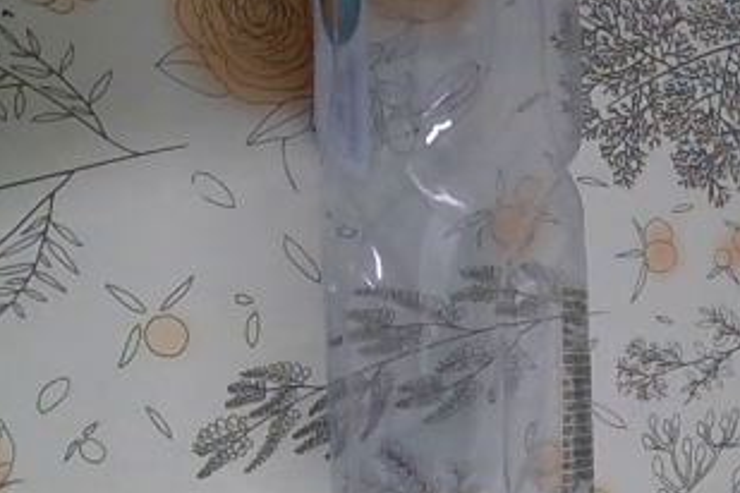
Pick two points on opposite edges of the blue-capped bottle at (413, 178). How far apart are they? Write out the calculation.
Real size ≈ 5.3 cm
Endpoints: (323, 181), (567, 173)
Size in pixels = sqrt((567 - 323)^2 + (181 - 173)^2) = 244 px
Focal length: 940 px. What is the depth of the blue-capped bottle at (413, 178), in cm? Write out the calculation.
Distance from the camera = focal length * real size / size in pixels = 940 * 5.3 / 244 = 20.4 cm
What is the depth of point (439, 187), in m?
0.192
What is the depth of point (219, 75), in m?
0.207
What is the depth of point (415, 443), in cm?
19.0
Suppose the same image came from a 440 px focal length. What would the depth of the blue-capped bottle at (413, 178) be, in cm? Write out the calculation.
Distance from the camera = focal length * real size / size in pixels = 440 * 5.3 / 244 = 9.6 cm
